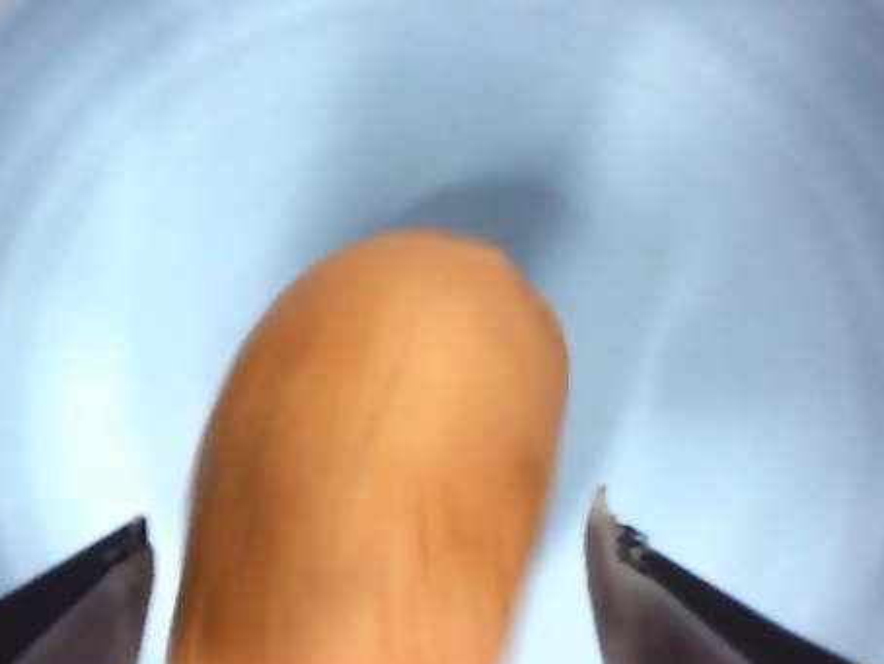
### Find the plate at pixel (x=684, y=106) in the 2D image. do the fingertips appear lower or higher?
Lower

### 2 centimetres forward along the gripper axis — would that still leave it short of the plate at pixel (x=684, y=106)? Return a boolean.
True

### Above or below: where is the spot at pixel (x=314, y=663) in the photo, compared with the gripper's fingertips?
Below

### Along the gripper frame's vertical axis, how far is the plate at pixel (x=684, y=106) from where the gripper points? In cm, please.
Up by 6.1 centimetres

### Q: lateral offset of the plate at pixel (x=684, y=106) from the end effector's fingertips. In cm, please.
Right by 5.2 centimetres

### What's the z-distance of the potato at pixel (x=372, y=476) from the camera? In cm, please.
11.1 centimetres

